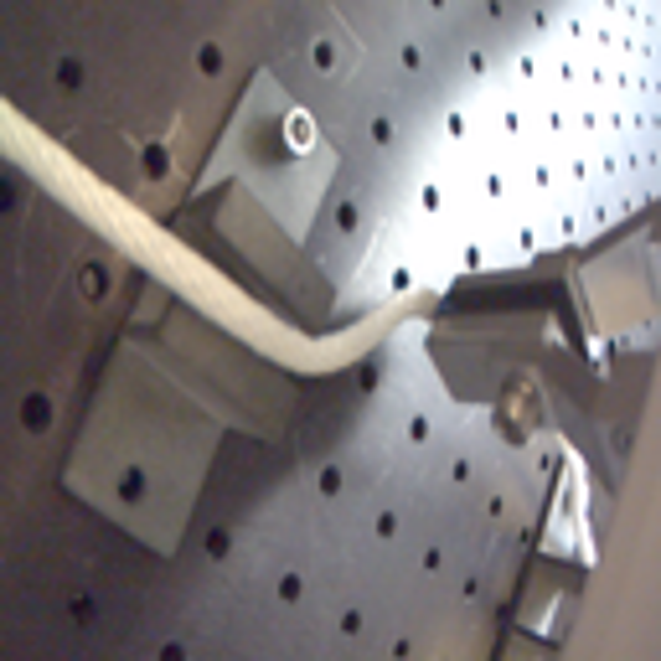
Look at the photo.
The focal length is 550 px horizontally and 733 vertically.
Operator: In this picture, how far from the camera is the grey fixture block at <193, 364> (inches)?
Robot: About 4 in.
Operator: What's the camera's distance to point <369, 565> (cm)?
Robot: About 15 cm.
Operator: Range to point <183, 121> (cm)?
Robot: About 12 cm.
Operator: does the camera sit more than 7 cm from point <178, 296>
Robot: Yes.
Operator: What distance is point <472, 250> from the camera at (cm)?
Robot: About 19 cm.
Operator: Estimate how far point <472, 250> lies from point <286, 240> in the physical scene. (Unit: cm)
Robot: About 10 cm.
